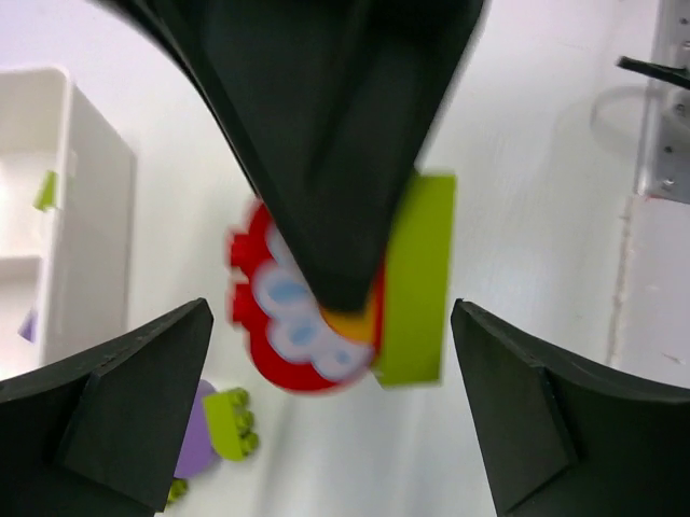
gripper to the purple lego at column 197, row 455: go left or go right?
left
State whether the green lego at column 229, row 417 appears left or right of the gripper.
left
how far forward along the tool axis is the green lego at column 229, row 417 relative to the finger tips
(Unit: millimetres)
20
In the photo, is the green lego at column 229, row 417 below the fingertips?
yes
